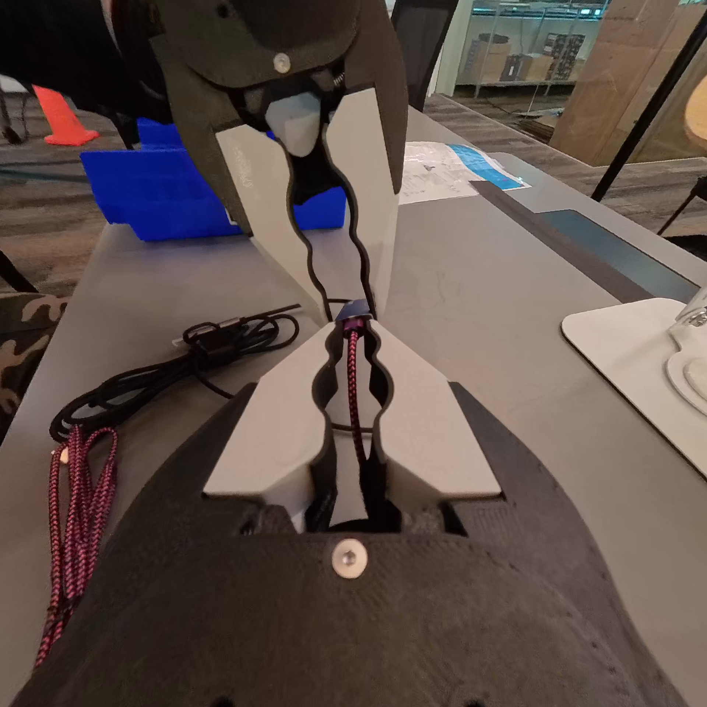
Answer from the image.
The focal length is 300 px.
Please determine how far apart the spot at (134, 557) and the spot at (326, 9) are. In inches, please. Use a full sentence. From the spot at (134, 557) to the spot at (326, 9) it is 6.8 inches.
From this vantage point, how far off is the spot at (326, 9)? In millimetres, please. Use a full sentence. Seen from the camera, the spot at (326, 9) lies at a depth of 108 millimetres.
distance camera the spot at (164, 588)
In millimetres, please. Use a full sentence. Along the camera's viewing axis, the spot at (164, 588) is 46 millimetres out.
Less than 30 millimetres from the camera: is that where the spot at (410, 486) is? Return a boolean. false
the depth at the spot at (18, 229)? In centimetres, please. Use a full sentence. The z-distance from the camera to the spot at (18, 229) is 167.8 centimetres.
